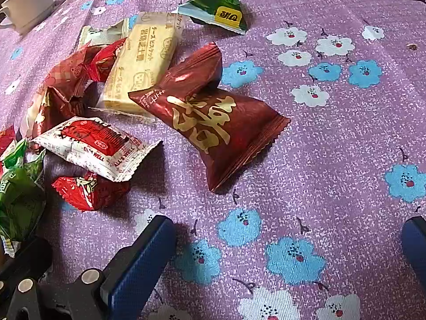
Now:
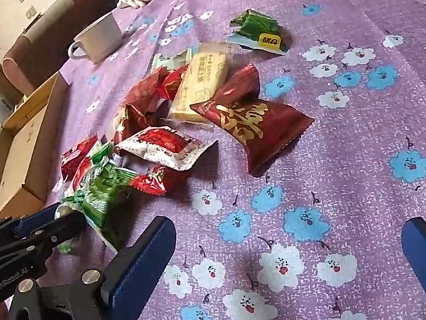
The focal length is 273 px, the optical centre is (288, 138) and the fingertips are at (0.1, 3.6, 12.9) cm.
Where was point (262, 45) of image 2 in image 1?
[219, 20]
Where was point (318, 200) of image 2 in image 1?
[306, 229]
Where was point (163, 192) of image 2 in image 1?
[93, 209]
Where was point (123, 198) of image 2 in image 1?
[40, 215]
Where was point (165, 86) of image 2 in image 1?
[95, 64]
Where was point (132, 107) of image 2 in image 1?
[54, 90]
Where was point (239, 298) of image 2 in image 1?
out of view
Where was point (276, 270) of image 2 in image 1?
out of view
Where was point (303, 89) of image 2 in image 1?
[272, 80]
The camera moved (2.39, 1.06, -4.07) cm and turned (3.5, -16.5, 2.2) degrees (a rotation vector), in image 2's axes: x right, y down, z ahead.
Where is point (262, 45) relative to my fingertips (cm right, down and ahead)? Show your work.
In image 1: (219, 20)
Lens distortion: too large to triangulate
Estimated depth ≈ 22.9 cm
Right of the camera ≈ -2.3 cm
Down from the camera ≈ -8.3 cm
Offset = (right, down, depth) − fingertips = (-2.3, -8.3, 22.9) − (0.1, 3.6, 12.9) = (-2.4, -11.9, 10.0) cm
Between the fingers? no
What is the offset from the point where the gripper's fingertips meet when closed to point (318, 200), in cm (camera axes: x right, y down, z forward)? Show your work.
In image 1: (306, 229)
Lens distortion: small
Corrected for the turn = (306, 229) rotated by (-3.5, 16.5, -2.2) degrees = (395, 252)
Disparity in x = 395 − 318 = 77 px
Pixels from centre = 395 − 288 = 107 px
Depth = (focal length × move right − pixels from centre × move ahead) / disparity = (273 × 2.39 − 107 × (-4.07)) / 77 = (652.47 − (-435.49)) / 77 = 1087.96 / 77 = 14.1 cm
Right of the camera = (x − centre x) × depth / focal length = (318 − 288) × 14.1 / 273 = 1.5 cm
Down from the camera = (y − centre y) × depth / focal length = (200 − 138) × 14.1 / 273 = 3.2 cm
Offset = (right, down, depth) − fingertips = (1.5, 3.2, 14.1) − (0.1, 3.6, 12.9) = (1.4, -0.4, 1.2) cm
Between the fingers? maybe
